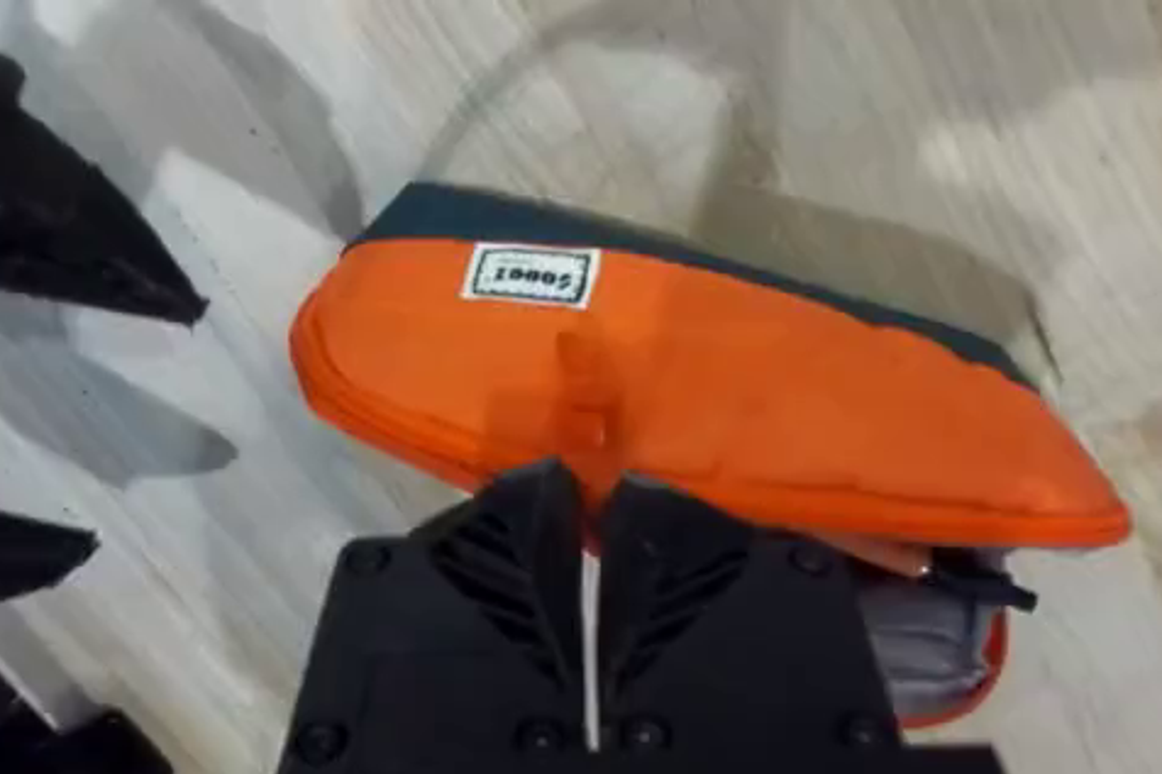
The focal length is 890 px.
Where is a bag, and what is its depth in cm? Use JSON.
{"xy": [694, 401], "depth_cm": 22.4}
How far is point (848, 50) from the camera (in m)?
0.26
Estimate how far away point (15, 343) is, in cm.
33.5
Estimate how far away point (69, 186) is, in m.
0.18
